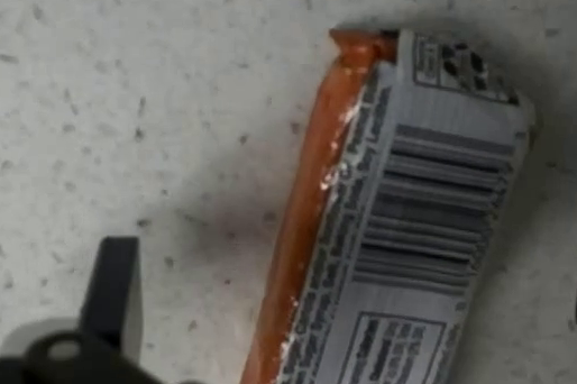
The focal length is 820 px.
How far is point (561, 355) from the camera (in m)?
0.201
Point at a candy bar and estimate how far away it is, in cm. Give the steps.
Location: (408, 225)
Endpoints: (284, 217), (481, 268)
Apparent span = sqrt((481 - 284)^2 + (268 - 217)^2) = 203 px
Real span ≈ 4.0 cm
Depth = focal length * real span / apparent span = 820 * 4.0 / 203 = 16.2 cm
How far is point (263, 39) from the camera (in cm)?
16.9
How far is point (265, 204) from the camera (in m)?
0.181
